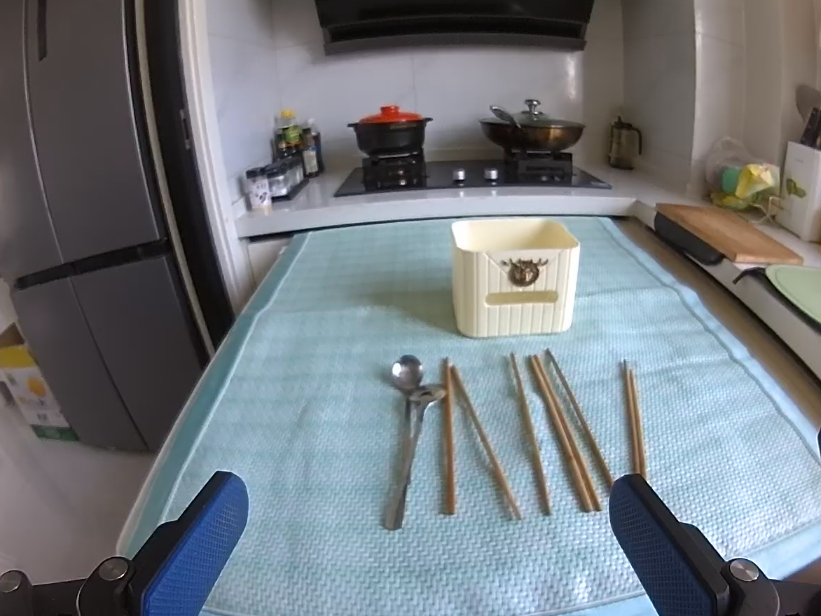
1. The wok is the goal: which vertical direction on screen gets the cream utensil holder seen at (x=515, y=287) there? Answer in JSON.
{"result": "up"}
2. The light blue cloth seen at (x=304, y=380) stays put while the grey fridge seen at (x=73, y=205) is moved to it. Is that move closer to the camera or farther from the camera? Answer in JSON.
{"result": "closer"}
3. Consider the wok. Is the grey fridge seen at (x=73, y=205) to its right or its left in the image? Answer in JSON.
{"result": "left"}
4. Direction check: does moving the wooden board seen at (x=728, y=233) to the grey fridge seen at (x=73, y=205) mean going left or right in the image? Answer in JSON.
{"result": "left"}
5. Tell me the move, in the camera's own directions (left/right, up/down, forward/back), that brings the red-lidded pot seen at (x=391, y=128) to where the cream utensil holder seen at (x=515, y=287) is. In cm, please. Count right and up and forward as positive. Answer in JSON.
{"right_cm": 20.9, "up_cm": -54.5, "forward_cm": -55.7}
